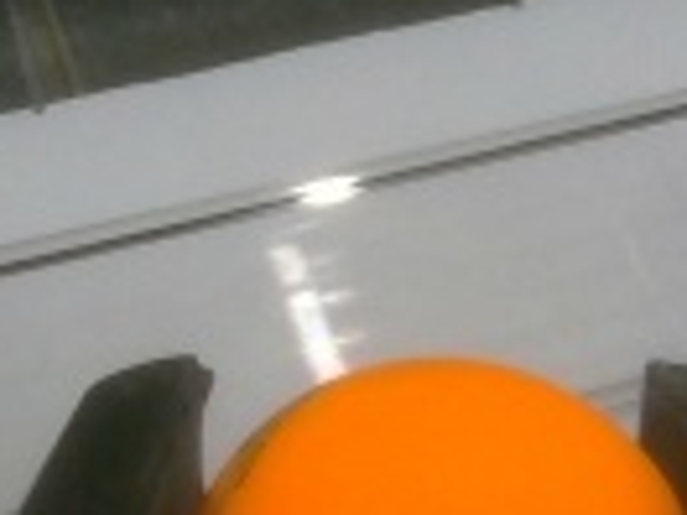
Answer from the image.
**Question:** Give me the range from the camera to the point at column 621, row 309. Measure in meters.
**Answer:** Roughly 0.234 m.

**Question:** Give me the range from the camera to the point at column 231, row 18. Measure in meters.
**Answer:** Roughly 1.319 m.

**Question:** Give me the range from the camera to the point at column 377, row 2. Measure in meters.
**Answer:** Roughly 1.352 m.

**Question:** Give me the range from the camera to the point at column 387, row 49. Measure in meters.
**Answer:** Roughly 0.291 m.

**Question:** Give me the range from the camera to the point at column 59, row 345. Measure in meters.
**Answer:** Roughly 0.223 m.

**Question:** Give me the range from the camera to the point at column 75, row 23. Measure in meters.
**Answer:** Roughly 1.297 m.

